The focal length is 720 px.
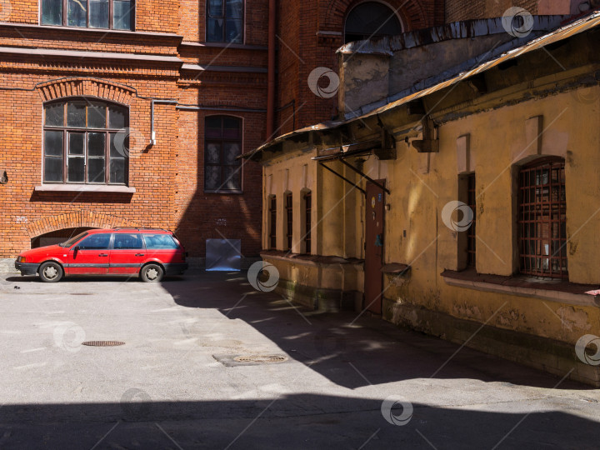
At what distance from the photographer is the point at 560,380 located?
790 centimetres

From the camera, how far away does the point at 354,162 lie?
14797mm

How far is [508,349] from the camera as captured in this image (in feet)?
30.0

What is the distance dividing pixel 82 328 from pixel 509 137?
7.43m

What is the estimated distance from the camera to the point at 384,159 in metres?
13.0

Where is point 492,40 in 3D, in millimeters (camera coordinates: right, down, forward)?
(3798, -3634, 14171)

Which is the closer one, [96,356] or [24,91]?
[96,356]

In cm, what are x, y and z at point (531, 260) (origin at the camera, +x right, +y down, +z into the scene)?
(293, 45, 913)

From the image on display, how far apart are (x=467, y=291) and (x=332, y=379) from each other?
119 inches

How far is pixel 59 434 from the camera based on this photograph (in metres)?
5.76

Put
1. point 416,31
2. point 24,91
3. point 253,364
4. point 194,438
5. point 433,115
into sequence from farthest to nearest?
point 24,91 > point 416,31 > point 433,115 > point 253,364 > point 194,438

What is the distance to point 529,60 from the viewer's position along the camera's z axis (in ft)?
27.5

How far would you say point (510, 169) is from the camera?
364 inches

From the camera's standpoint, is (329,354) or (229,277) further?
(229,277)

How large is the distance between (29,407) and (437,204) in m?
6.81

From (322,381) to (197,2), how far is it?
20.8 metres

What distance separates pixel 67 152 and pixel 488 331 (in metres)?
17.9

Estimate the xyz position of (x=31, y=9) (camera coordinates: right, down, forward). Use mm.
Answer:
(-8674, -6954, 23461)

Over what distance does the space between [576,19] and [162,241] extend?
13.9m

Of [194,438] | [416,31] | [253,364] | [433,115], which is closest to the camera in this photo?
[194,438]

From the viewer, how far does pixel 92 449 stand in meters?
5.38

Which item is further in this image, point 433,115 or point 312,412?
point 433,115

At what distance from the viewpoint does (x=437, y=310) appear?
11.2 metres
